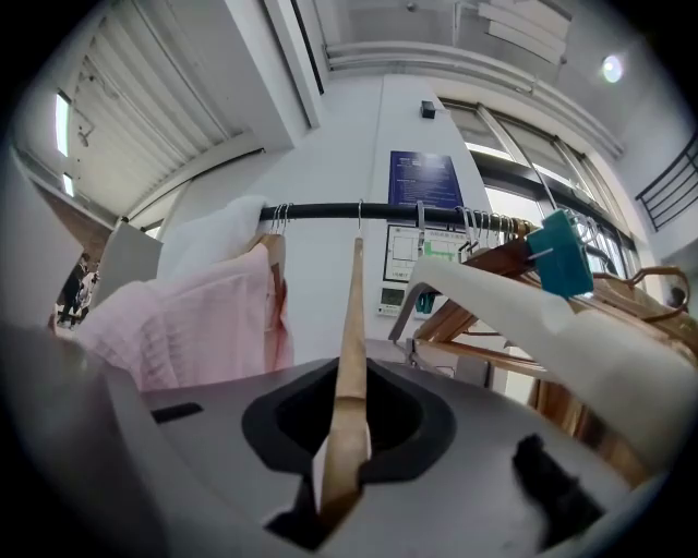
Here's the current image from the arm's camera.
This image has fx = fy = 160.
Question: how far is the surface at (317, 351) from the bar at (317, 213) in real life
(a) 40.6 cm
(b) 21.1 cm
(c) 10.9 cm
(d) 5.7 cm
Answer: a

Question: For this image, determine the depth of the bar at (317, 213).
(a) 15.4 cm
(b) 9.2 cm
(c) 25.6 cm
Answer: c

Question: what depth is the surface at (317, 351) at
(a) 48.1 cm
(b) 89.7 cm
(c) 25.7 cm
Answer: a

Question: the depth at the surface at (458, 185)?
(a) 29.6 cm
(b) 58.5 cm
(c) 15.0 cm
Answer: b

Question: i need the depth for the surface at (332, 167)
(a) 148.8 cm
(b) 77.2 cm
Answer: b

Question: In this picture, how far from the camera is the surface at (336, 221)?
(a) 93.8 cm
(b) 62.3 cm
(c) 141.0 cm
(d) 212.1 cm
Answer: b

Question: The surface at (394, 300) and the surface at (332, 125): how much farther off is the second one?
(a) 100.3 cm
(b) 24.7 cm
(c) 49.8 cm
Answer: c

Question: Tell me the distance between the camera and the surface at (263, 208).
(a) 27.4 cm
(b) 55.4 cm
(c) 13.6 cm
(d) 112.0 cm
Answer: a

